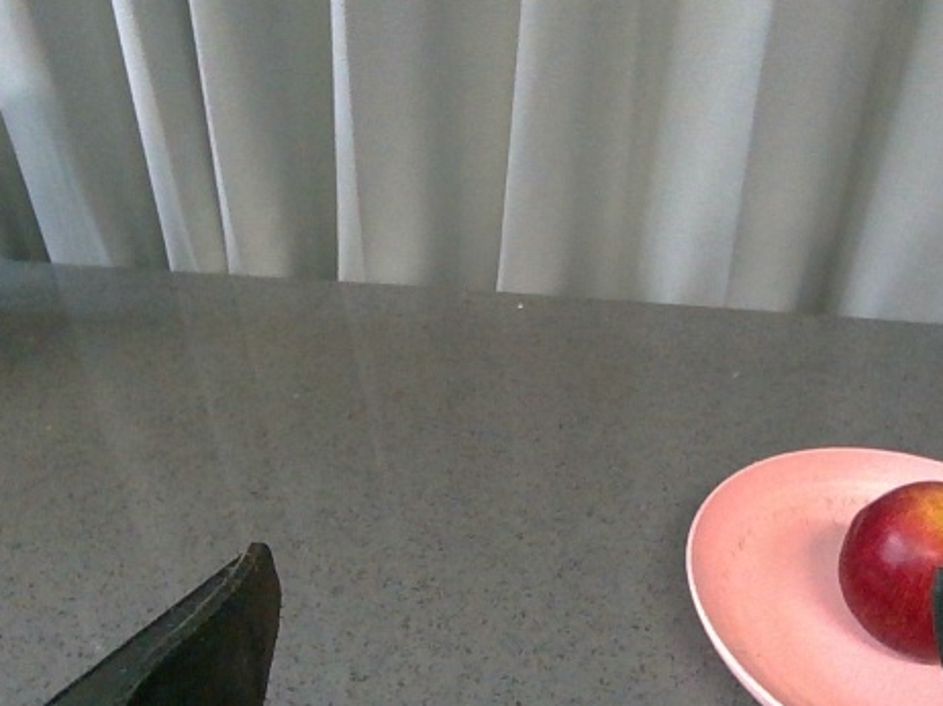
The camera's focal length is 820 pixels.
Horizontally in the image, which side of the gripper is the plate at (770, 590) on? Right
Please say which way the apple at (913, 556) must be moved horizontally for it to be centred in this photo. Left
